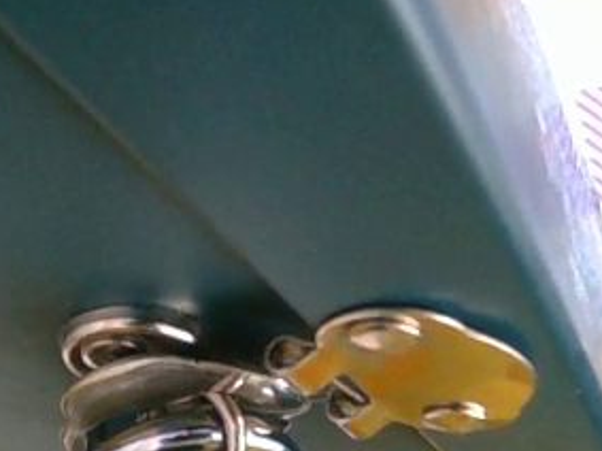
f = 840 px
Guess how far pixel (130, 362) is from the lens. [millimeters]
67 millimeters.
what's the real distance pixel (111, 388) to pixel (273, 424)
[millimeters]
~14 millimeters
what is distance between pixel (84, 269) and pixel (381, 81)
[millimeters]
roughly 29 millimeters
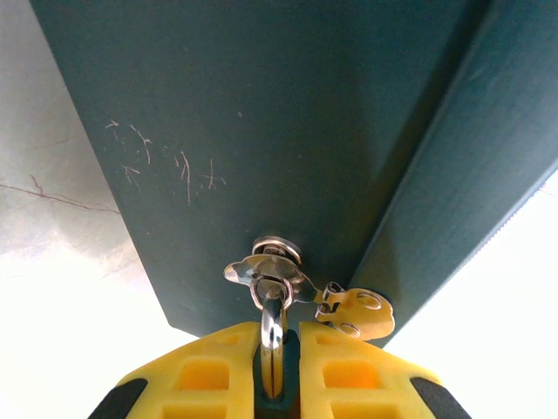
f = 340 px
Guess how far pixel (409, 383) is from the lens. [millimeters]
60 millimeters.
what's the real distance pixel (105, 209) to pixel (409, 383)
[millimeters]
~109 millimeters
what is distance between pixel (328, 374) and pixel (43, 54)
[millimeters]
roughly 95 millimeters
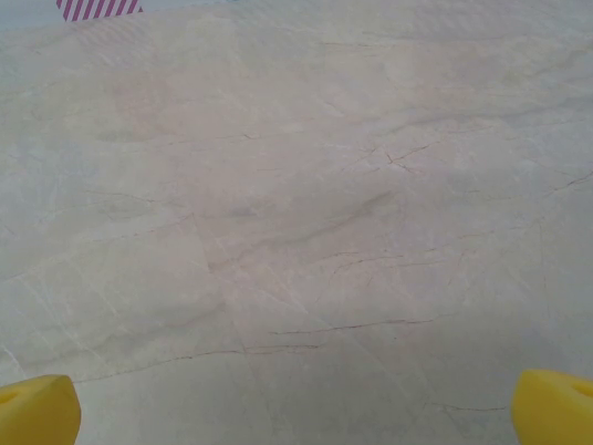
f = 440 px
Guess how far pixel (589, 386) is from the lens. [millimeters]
81 millimeters.
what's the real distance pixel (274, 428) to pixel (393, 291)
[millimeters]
~72 millimeters
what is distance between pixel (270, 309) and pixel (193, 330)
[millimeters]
roughly 34 millimeters
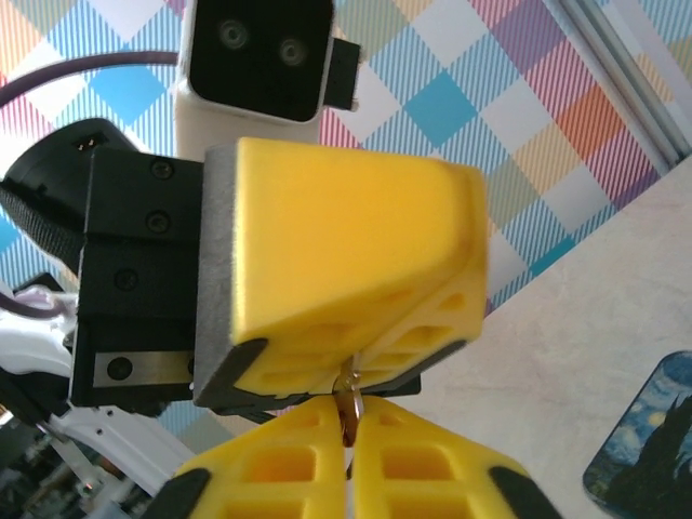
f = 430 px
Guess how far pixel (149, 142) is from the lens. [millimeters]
670 millimeters.
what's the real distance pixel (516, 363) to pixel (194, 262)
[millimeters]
~515 millimeters
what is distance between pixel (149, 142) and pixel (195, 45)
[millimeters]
roughly 623 millimeters
